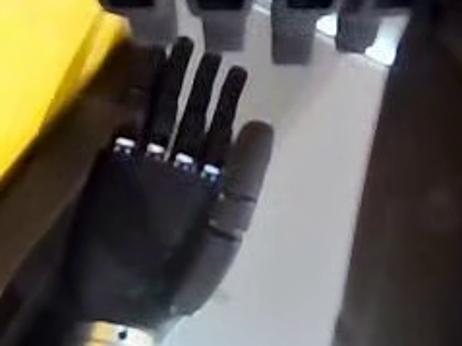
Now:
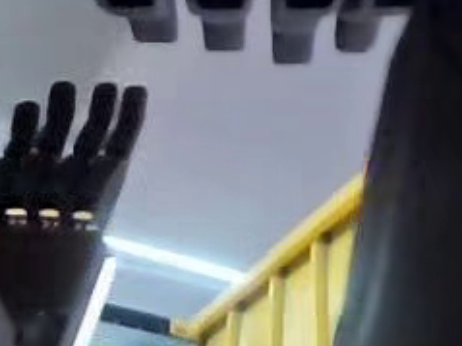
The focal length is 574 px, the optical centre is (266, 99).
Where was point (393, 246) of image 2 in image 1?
on the gripper
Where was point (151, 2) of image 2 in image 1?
on the gripper
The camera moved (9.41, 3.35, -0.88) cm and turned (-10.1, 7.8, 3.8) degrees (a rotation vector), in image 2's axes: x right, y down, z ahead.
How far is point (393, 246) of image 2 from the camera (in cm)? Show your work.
Same point in image 1: it moves with the camera, so can't triangulate
Estimated depth ~ 5.9 cm
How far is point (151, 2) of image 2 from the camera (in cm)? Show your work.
Same point in image 1: it moves with the camera, so can't triangulate
Estimated depth ~ 9.5 cm
